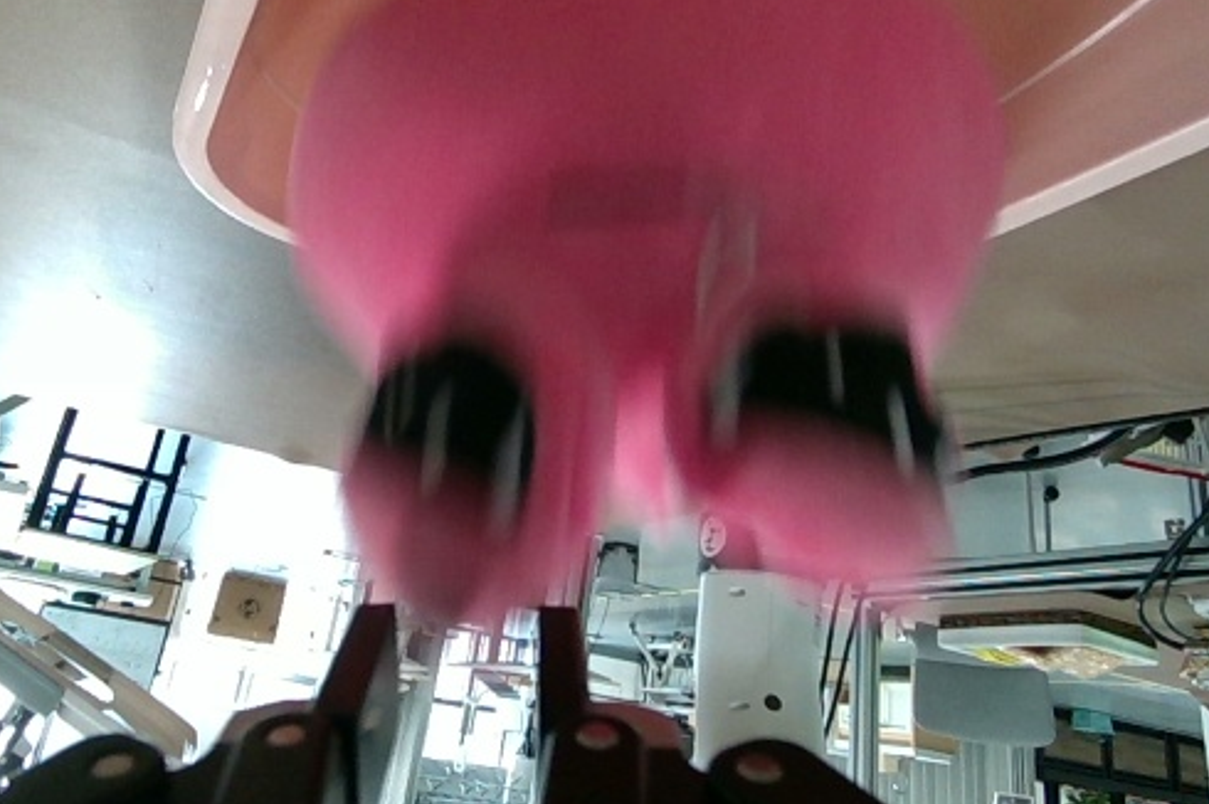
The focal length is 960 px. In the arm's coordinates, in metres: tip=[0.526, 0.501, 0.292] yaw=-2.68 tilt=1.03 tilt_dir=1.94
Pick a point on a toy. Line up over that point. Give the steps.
Toy: at (642, 198)
Going straight down, the gripper lands at: (527, 343)
Gap right in the picture ≈ 0.020 m
Gap up in the picture ≈ -0.005 m, after correcting for the viewing angle (in raw pixels, the point is above the landing spot)
Picture right, in the arm's axes = (cos(yaw), sin(yaw)) = (cos(-2.68), sin(-2.68)) = (-0.895, -0.445)
Picture up, in the arm's axes = (-sin(yaw), cos(yaw)) = (0.445, -0.895)
Move = gap right × picture right + gap up × picture up = 0.020 × (-0.895, -0.445) + (-0.005) × (0.445, -0.895) = (-0.020, -0.004) m
New position = tip + move = (0.526, 0.501) + (-0.020, -0.004) = (0.506, 0.497) m
Length of the move = √((-0.020)² + (-0.004)²) = 0.02040 m
Lined up before moving (within 0.02 m)? 0.02040 ≥ 0.02, so no
